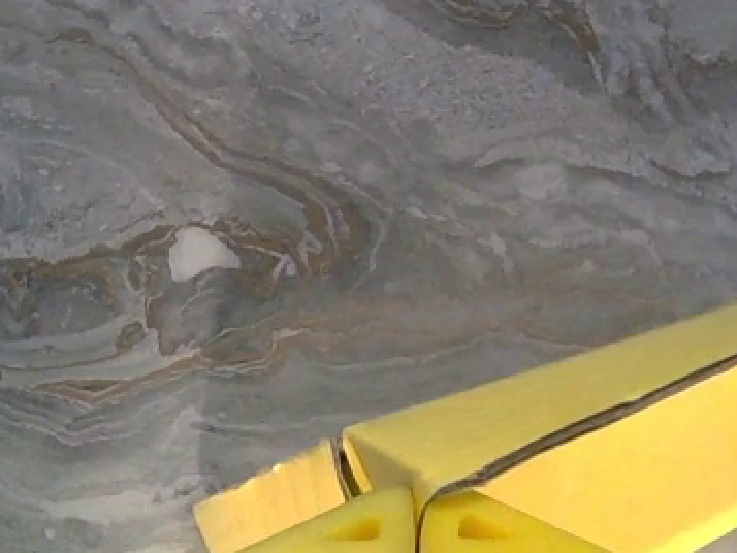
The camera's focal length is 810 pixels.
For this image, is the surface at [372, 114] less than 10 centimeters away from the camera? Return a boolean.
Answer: false
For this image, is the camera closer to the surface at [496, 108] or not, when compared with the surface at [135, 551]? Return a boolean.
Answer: false
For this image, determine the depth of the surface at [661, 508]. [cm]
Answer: approximately 11.1 centimeters
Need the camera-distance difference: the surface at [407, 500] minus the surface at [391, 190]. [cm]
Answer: approximately -20.0 centimeters
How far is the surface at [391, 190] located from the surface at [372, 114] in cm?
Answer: approximately 3.2 centimeters
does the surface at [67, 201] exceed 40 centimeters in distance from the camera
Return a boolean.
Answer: false
